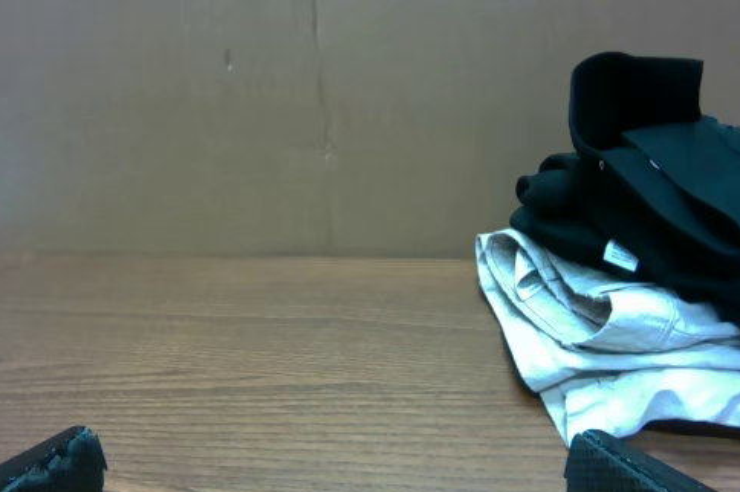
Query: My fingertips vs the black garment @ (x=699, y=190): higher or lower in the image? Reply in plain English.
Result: In the image, the fingertips appear lower than the black garment @ (x=699, y=190).
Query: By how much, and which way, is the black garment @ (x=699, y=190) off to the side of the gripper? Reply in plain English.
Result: 22.5 centimetres to the right to line up with the black garment.
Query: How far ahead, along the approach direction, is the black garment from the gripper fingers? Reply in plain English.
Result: 22.8 centimetres or so.
